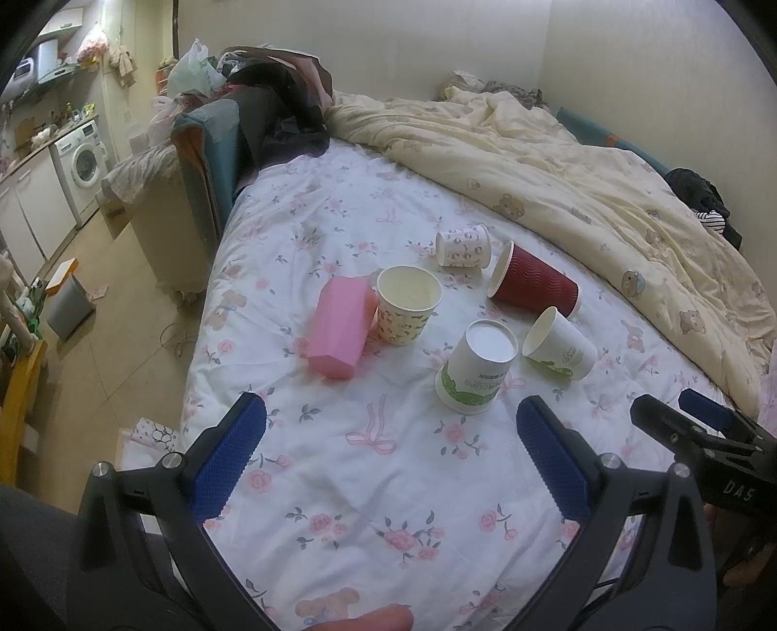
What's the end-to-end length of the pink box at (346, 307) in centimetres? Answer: 10.8 cm
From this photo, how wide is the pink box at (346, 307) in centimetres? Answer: 5.8 cm
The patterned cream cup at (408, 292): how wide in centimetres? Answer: 6.1 cm
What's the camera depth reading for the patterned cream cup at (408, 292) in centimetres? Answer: 31.0 cm
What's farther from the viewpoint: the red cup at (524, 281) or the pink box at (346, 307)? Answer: the red cup
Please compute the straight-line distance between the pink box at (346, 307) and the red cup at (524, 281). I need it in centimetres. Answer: 23.1 cm
